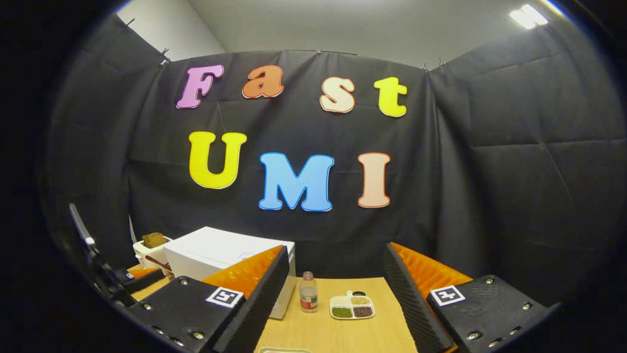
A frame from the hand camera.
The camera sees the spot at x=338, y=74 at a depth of 90.9 cm.
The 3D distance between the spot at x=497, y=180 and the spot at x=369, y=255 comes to 70.4 cm.
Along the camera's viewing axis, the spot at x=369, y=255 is 88.1 cm out.
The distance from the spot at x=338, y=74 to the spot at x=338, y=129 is 36.4 cm.
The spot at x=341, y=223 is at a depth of 88.9 cm.
